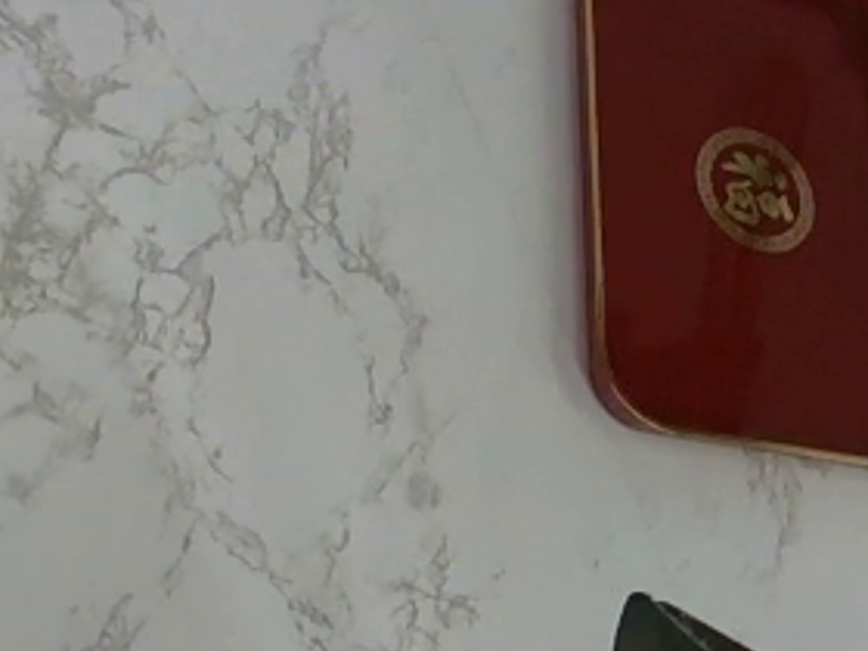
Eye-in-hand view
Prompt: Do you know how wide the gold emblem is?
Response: 57 millimetres

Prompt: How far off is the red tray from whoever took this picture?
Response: 479 millimetres

